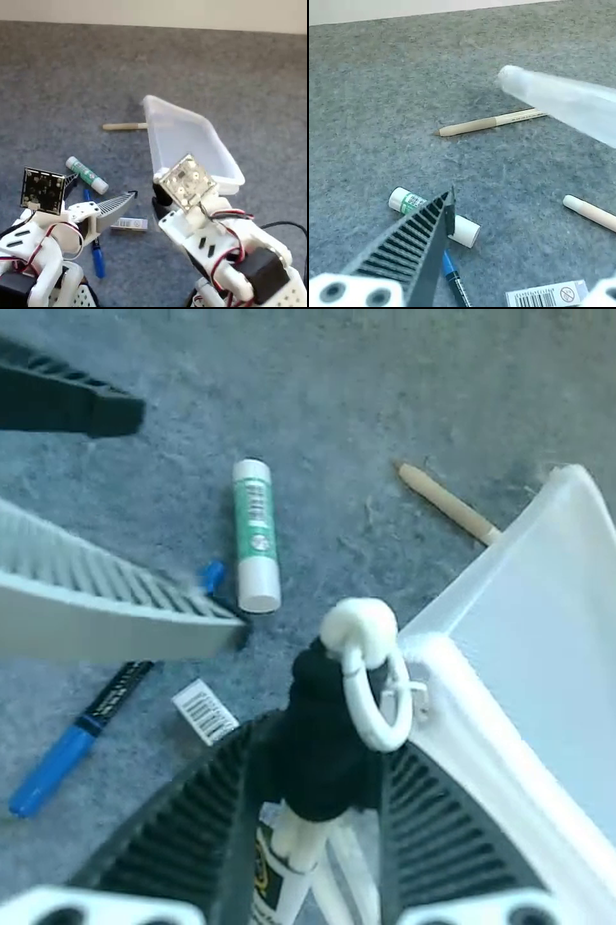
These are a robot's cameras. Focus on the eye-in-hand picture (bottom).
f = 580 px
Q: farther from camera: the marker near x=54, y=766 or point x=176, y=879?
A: The marker near x=54, y=766
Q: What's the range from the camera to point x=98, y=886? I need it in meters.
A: 0.078m
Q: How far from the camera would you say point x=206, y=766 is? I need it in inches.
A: 4.2in
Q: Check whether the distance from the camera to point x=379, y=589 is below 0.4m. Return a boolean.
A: True
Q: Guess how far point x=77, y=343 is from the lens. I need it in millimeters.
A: 358mm
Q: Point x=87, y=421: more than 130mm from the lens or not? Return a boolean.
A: True
